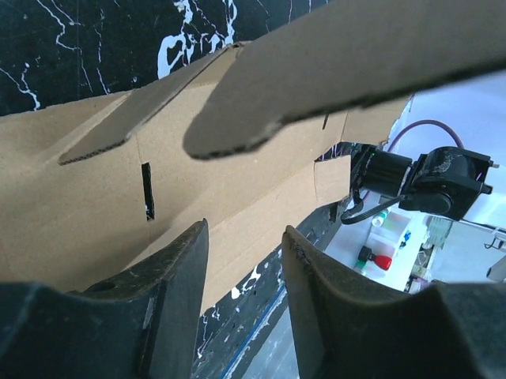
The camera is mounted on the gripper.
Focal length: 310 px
### Operator check: the cardboard at (96, 205) left or right of TCP?
Options: right | left
left

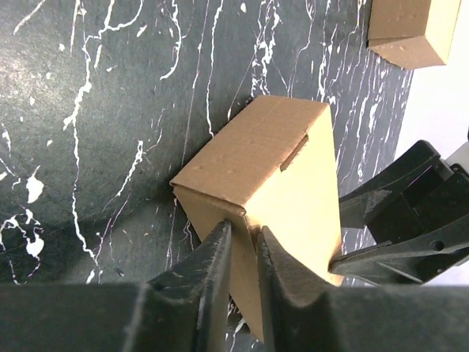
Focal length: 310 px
### Operator check: the brown box at (410, 32) left or right of TCP?
Options: left | right
right

